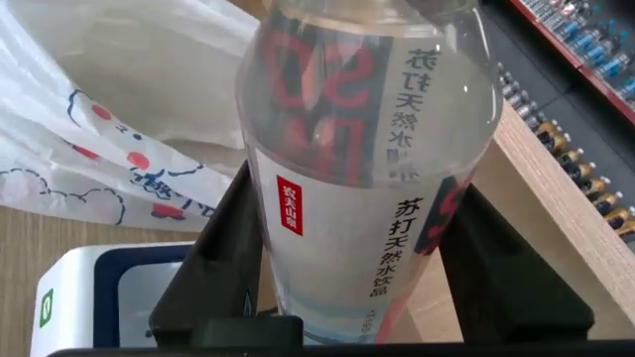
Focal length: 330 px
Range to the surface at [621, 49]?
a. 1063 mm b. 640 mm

a

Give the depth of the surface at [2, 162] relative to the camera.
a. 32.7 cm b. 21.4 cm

b

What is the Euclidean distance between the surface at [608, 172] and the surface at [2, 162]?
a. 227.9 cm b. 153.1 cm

b

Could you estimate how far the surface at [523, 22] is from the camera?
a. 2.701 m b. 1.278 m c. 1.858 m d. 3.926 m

b

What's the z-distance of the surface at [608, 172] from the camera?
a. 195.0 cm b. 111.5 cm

b

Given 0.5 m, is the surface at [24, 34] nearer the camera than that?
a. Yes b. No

a

